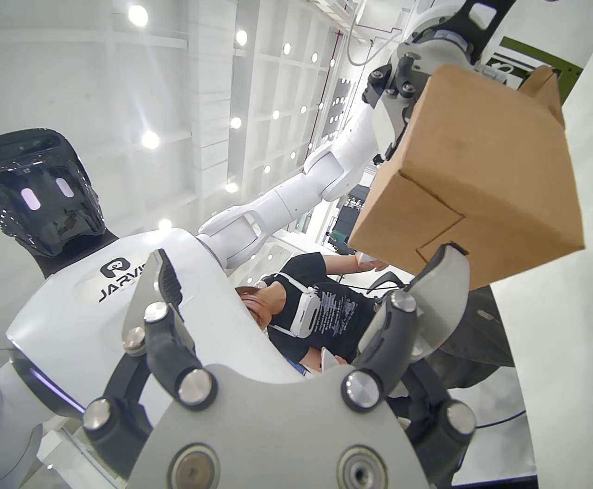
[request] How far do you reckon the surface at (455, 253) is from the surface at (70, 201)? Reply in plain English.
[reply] It comes to 20.6 in.
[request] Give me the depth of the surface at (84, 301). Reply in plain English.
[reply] About 9.9 in.
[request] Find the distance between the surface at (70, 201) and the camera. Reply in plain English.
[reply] Close to 14.5 in.
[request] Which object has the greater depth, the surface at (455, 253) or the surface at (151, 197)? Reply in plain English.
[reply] The surface at (151, 197) is more distant.
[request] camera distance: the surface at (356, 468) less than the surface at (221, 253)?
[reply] Yes
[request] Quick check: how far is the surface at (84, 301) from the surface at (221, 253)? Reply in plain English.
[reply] approx 9.2 in
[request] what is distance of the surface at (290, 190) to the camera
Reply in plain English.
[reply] The surface at (290, 190) sits about 19.5 in away.
